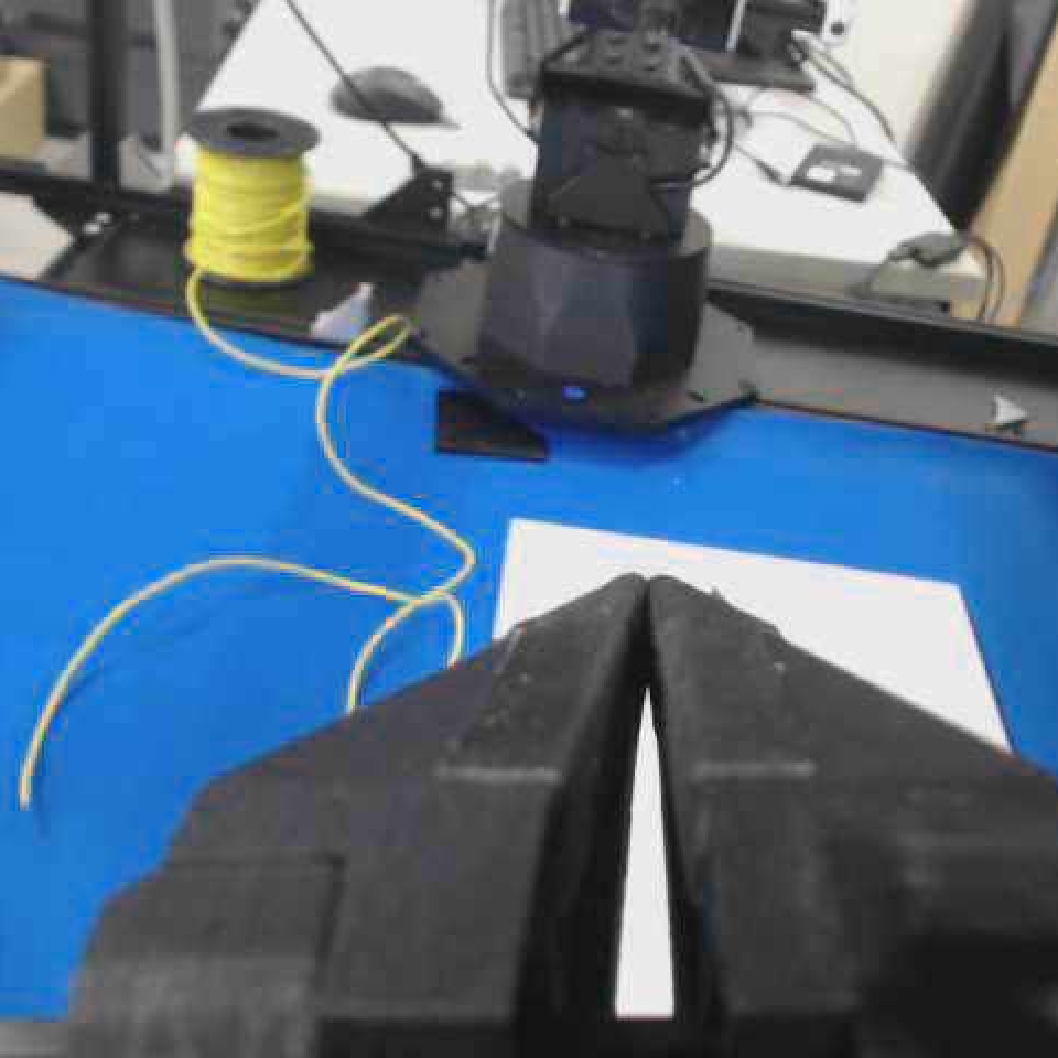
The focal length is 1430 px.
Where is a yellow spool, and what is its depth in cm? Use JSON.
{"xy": [254, 195], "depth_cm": 81.5}
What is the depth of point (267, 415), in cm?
72.1
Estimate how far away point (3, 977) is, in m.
0.421
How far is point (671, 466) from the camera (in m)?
0.740
